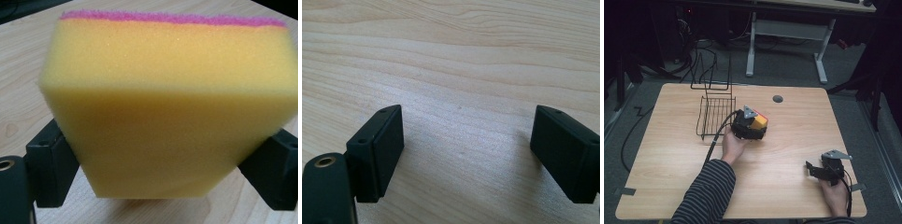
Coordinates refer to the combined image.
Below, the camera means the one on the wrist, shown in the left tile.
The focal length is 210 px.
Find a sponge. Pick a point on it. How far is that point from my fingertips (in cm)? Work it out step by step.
Where the fingertips would meet: at (153, 122), depth: about 11.4 cm
Sponge: at (178, 103), depth: about 4.8 cm
Forward = object depth - fingertip depth = 4.8 - 11.4 = -6.6 cm
Right of the fingertips: about 0.0 cm
Down from the fingertips: about -0.8 cm
Total distance = sqrt(forward^2 + right^2 + down^2) = sqrt((-6.6)^2 + 0.0^2 + (-0.8)^2) = 6.6 cm
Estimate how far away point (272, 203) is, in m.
0.071
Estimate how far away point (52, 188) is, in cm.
7.0
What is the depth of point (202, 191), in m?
0.114
